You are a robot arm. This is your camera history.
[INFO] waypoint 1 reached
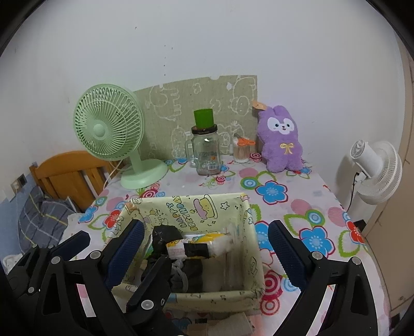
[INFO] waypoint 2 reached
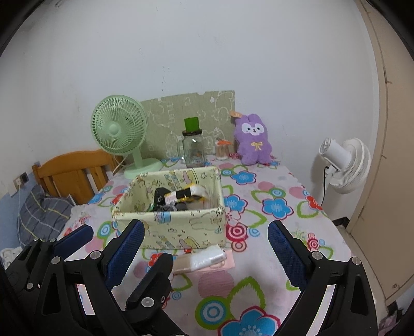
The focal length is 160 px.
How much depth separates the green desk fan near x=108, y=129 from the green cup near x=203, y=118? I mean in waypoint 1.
Approx. 7.8 cm
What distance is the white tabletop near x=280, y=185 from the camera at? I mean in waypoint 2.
Approx. 43.3 cm
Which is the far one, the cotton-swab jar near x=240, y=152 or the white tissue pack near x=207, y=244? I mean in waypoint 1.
The cotton-swab jar
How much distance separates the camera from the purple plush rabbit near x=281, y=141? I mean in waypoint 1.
Approx. 41.2 cm
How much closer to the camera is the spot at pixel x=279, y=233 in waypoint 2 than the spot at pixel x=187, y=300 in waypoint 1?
2.0 cm
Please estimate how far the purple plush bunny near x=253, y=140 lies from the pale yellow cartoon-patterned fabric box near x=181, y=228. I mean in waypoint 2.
Approx. 43.8 cm
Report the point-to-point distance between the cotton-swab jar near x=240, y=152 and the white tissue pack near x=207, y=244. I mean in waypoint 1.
Approx. 37.7 cm
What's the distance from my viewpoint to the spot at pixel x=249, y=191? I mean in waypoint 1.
Approx. 38.0 cm
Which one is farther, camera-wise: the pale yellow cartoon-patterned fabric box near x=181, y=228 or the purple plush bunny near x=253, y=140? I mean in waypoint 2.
The purple plush bunny
